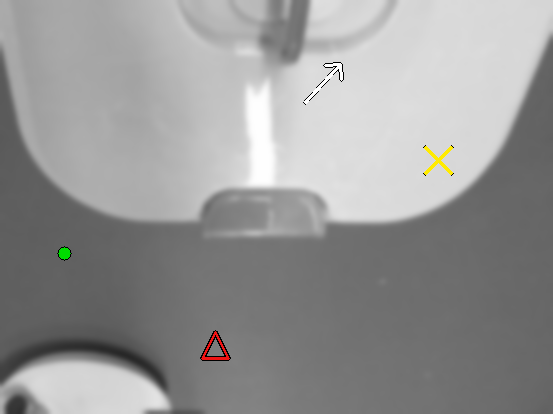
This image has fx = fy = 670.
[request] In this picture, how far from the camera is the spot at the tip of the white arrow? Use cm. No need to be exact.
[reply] 30 centimetres
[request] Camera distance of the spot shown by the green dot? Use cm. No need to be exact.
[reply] 55 centimetres
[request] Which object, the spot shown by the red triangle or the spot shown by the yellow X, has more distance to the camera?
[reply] the spot shown by the red triangle
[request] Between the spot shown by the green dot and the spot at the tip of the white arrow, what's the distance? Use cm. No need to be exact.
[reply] 34 centimetres
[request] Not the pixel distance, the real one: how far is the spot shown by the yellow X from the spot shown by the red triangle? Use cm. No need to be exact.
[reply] 38 centimetres
